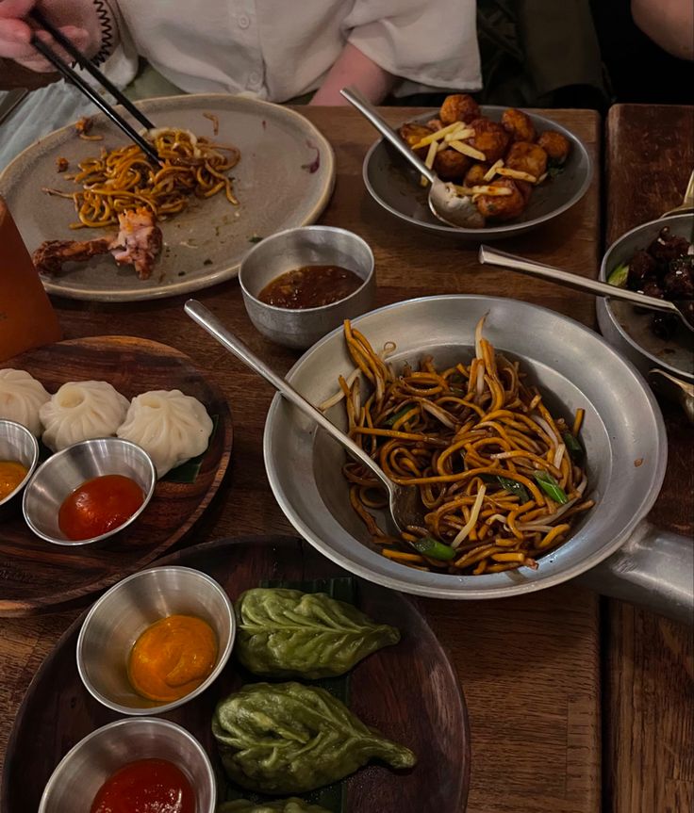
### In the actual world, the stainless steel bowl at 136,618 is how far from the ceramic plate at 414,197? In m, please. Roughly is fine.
0.40 meters

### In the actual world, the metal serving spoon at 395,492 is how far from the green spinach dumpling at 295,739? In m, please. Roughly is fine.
0.15 meters

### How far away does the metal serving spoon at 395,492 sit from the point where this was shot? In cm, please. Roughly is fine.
54 centimeters

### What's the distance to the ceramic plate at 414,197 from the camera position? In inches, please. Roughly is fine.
30 inches

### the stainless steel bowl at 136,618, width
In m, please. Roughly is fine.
0.08 meters

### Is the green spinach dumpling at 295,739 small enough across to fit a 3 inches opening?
yes

